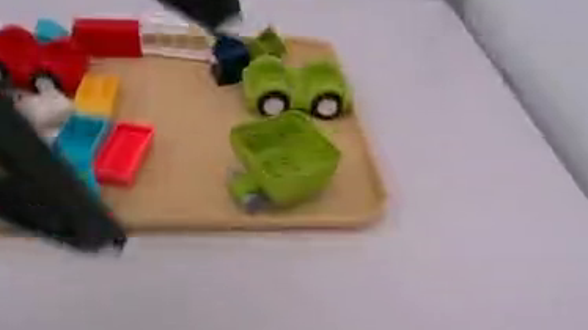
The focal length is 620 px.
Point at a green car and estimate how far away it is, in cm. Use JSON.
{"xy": [313, 88], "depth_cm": 54.8}
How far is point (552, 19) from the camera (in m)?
0.596
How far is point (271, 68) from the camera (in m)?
0.562
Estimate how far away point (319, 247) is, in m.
0.446
